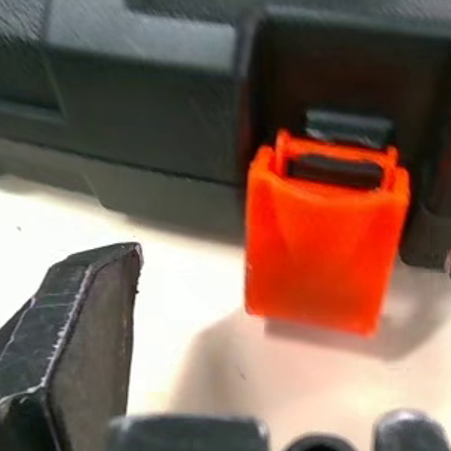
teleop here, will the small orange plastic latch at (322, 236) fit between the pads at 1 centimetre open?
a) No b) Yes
a) No
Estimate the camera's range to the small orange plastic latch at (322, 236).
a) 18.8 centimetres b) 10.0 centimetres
b) 10.0 centimetres
